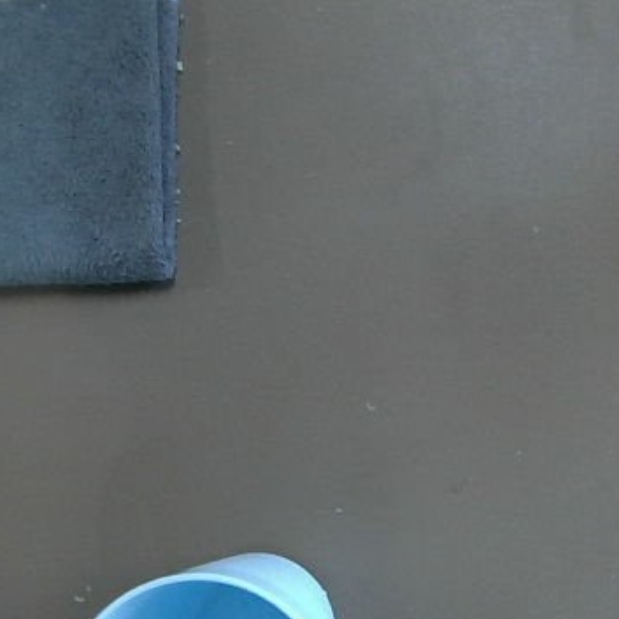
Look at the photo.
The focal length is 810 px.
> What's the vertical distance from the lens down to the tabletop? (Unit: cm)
around 30.7 cm
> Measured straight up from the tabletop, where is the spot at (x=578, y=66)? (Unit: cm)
around 0.0 cm
